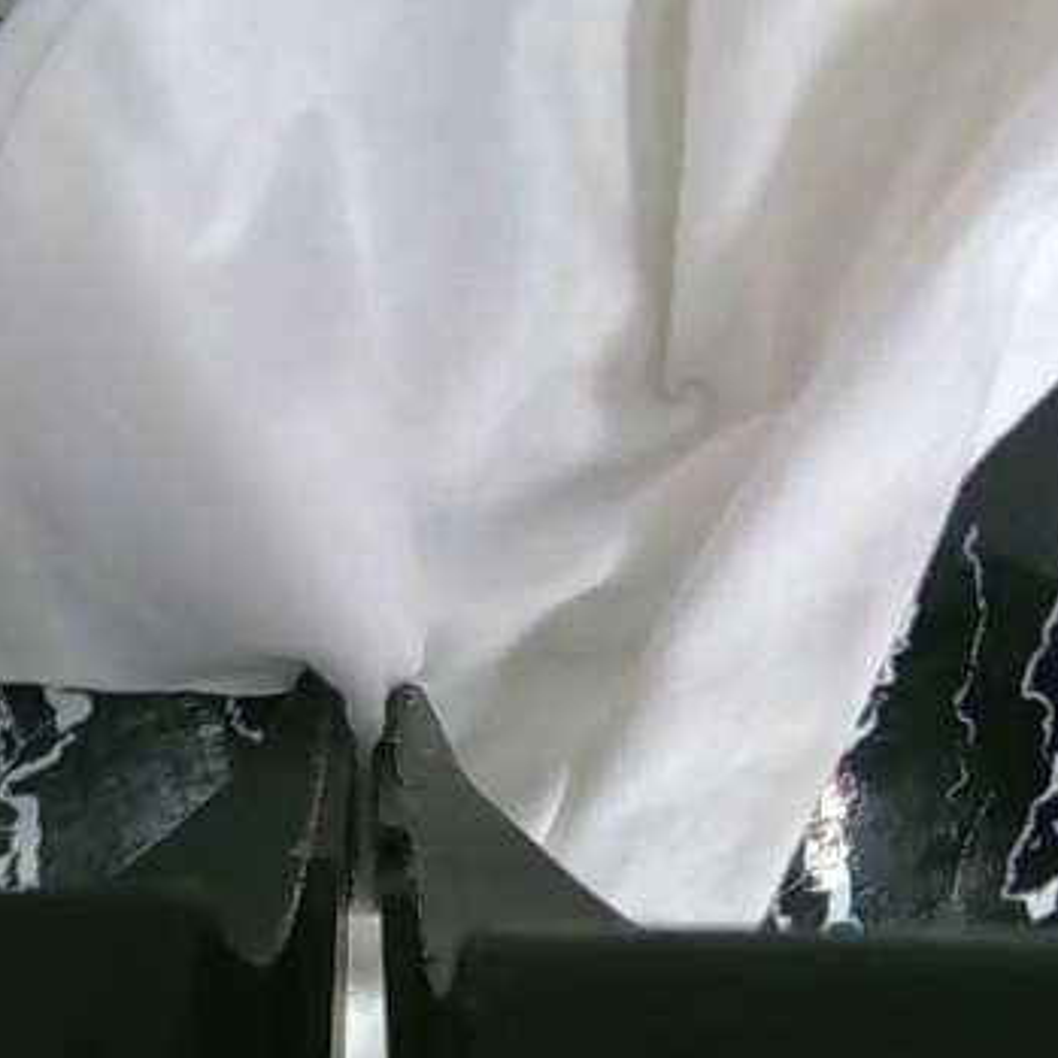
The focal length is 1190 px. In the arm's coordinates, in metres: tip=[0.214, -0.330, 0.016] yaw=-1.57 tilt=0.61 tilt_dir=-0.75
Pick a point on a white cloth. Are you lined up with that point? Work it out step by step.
White cloth: pixel (504, 265)
Going straight down, the gripper lands at: (347, 695)
Offset right in the picture: about 0.019 m
Offset up in the picture: about 0.055 m
Picture right, in the arm's axes = (cos(yaw), sin(yaw)) = (cos(-1.57), sin(-1.57)) = (0.001, -1.000)
Picture up, in the arm's axes = (-sin(yaw), cos(yaw)) = (1.000, 0.001)
Move = offset right * picture right + offset up * picture up = 0.019 * (0.001, -1.000) + 0.055 * (1.000, 0.001) = (0.055, -0.019) m
Goal = tip + move = (0.214, -0.330) + (0.055, -0.019) = (0.269, -0.349) m
Length of the move = sqrt(0.055^2 + (-0.019)^2) = 0.058 m
Lined up (within 0.02 m)? 0.058 >= 0.02, so no
